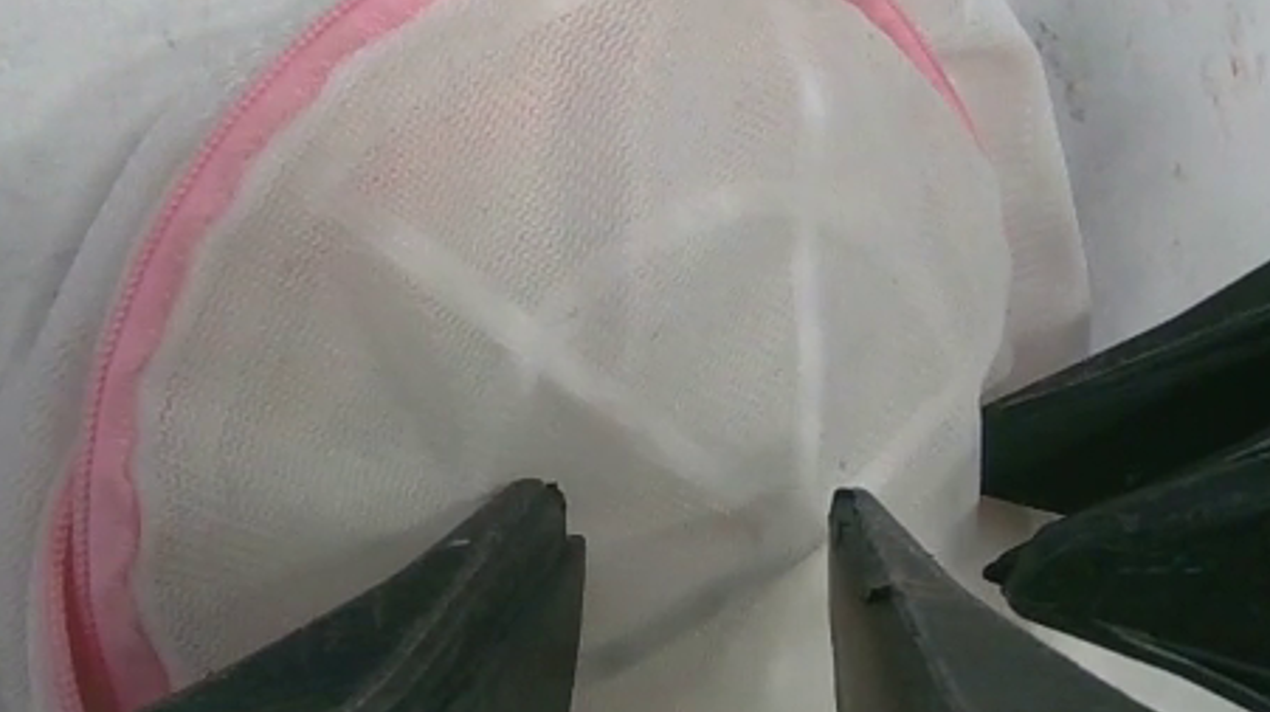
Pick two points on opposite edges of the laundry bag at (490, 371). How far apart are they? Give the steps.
Real size ≈ 12.7 cm
Edge pixels: (86, 235), (966, 533)
Apparent size = √((966 - 86)² + (533 - 235)²) = 929 px
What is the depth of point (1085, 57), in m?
0.297
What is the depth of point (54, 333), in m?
0.130
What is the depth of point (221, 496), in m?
0.126
